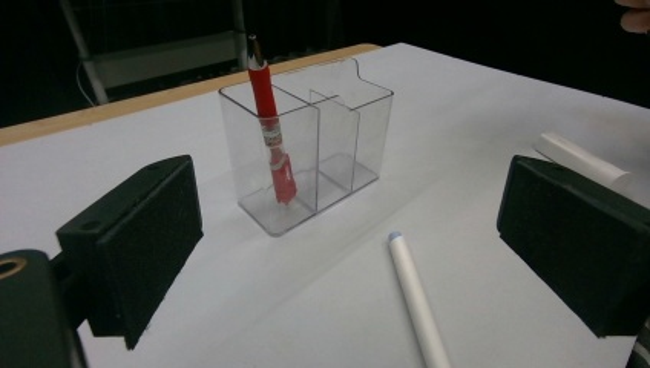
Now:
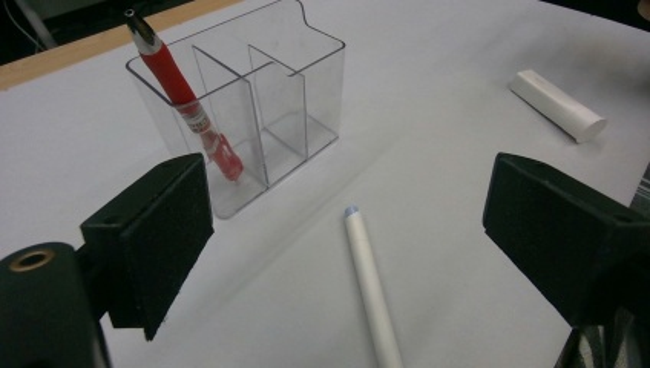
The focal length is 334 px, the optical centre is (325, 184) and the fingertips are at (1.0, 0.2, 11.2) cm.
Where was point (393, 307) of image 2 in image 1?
[439, 324]
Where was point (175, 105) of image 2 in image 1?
[260, 117]
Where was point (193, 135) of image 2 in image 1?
[266, 149]
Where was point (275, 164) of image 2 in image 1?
[322, 195]
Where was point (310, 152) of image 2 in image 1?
[354, 187]
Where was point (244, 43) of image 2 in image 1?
[308, 88]
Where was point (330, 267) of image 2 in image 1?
[375, 285]
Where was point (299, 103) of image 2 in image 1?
[352, 137]
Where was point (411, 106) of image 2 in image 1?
[444, 158]
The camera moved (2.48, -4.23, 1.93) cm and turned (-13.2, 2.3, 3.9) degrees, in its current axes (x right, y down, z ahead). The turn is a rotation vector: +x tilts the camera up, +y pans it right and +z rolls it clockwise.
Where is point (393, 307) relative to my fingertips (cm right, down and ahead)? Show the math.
Same point in image 1: (439, 324)
Lens distortion: small
With the camera's turn undone = (439, 324) rotated by (13.2, -2.3, -3.9) degrees = (424, 232)
Shift in y = 232 - 307 = -75 px
Pixels from centre = 232 - 184 = 48 px
Depth = (focal length * move down - pixels from centre * move ahead) / shift = (334 * (-4.23) - 48 * 1.93) / (-75) = (-1412.82 - 92.64) / (-75) = -1505.46 / (-75) = 20.1 cm
Right of the camera = (x - centre x) * depth / focal length = (393 - 325) * 20.1 / 334 = 4.1 cm
Down from the camera = (y - centre y) * depth / focal length = (307 - 184) * 20.1 / 334 = 7.4 cm
Offset = (right, down, depth) - fingertips = (4.1, 7.4, 20.1) - (1.0, 0.2, 11.2) = (3.1, 7.2, 8.9) cm
Between the fingers? no
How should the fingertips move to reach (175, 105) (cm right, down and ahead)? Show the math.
Same point in image 1: (260, 117)
Lens distortion: small
With the camera's turn undone = (260, 117) rotated by (13.2, -2.3, -3.9) degrees = (233, 36)
Shift in y = 36 - 105 = -69 px
Pixels from centre = 36 - 184 = -148 px
Depth = (focal length * move down - pixels from centre * move ahead) / shift = (334 * (-4.23) - (-148) * 1.93) / (-69) = (-1412.82 - (-285.64)) / (-69) = -1127.18 / (-69) = 16.3 cm
Right of the camera = (x - centre x) * depth / focal length = (175 - 325) * 16.3 / 334 = -7.3 cm
Down from the camera = (y - centre y) * depth / focal length = (105 - 184) * 16.3 / 334 = -3.9 cm
Offset = (right, down, depth) - fingertips = (-7.3, -3.9, 16.3) - (1.0, 0.2, 11.2) = (-8.3, -4.1, 5.1) cm
Between the fingers? no
